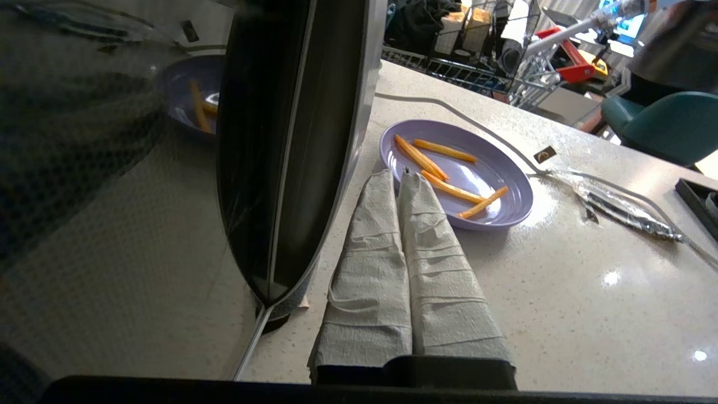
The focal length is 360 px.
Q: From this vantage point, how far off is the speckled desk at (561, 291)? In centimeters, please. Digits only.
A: 37.6
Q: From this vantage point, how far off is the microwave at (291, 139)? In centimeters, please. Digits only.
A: 13.6
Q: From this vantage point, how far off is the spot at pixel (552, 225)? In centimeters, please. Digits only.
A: 45.9
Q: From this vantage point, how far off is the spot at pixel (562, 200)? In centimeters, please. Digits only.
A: 51.1
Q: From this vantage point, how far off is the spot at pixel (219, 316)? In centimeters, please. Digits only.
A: 26.1
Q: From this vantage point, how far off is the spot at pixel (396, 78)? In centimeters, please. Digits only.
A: 66.2
